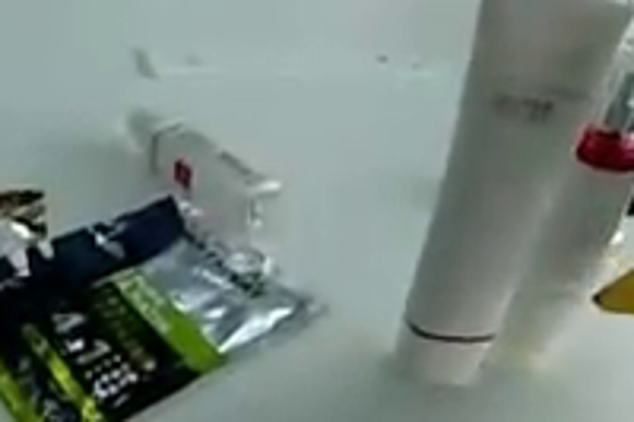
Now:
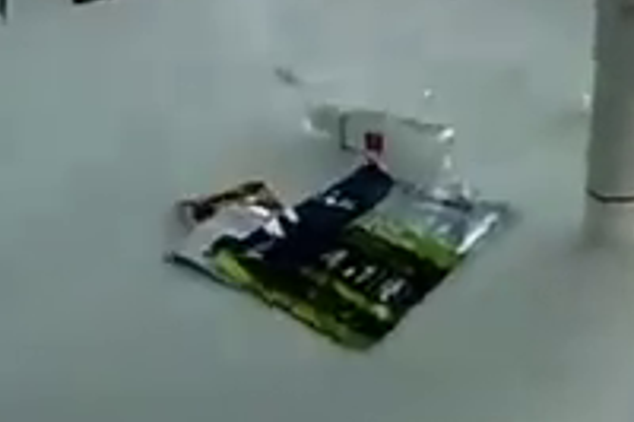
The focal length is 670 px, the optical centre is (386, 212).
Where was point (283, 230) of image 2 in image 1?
[29, 265]
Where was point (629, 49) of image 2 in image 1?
[497, 153]
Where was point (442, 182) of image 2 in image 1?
[243, 246]
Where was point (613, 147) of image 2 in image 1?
[448, 271]
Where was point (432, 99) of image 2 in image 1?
[285, 132]
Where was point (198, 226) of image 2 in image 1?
out of view
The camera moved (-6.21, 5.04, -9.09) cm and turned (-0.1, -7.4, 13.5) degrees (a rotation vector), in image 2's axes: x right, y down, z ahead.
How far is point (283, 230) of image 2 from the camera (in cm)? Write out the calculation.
Match in image 1: (29, 265)
Lens distortion: too large to triangulate
Depth ≈ 40.5 cm
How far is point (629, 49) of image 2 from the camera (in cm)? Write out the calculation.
Match in image 1: (497, 153)
Lens distortion: too large to triangulate
Depth ≈ 32.5 cm
